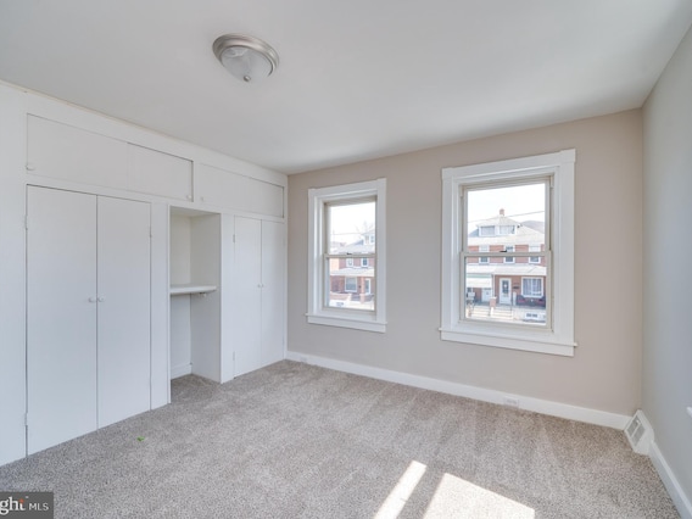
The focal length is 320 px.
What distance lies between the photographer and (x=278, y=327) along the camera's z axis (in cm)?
422

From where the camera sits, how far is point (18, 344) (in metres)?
2.22

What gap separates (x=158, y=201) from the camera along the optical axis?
9.76 feet

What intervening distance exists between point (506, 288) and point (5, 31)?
12.5ft

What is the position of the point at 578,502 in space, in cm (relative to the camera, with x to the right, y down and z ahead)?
(129, 134, 169)

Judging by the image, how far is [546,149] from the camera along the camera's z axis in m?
2.66

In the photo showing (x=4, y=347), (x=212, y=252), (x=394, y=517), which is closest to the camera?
(x=394, y=517)

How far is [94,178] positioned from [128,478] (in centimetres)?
216

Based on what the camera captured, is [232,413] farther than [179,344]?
No

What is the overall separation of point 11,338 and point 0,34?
1.80 meters

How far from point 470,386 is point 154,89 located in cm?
358

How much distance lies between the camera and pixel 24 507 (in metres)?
1.81

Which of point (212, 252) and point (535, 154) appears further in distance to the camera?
point (212, 252)

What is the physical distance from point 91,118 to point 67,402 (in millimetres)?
2164

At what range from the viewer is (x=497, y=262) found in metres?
2.96

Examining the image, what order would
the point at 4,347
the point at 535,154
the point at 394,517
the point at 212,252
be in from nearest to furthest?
the point at 394,517
the point at 4,347
the point at 535,154
the point at 212,252

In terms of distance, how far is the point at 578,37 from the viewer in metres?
1.61

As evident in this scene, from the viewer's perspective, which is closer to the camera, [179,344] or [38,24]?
[38,24]

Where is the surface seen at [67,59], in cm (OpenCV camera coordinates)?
(-162, -117, 192)

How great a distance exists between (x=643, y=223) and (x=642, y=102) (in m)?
0.89

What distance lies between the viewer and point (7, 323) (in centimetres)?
218

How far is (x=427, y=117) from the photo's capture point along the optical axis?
8.44ft

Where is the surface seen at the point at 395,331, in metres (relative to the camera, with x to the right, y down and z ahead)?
(0.56, 0.80, 3.47)
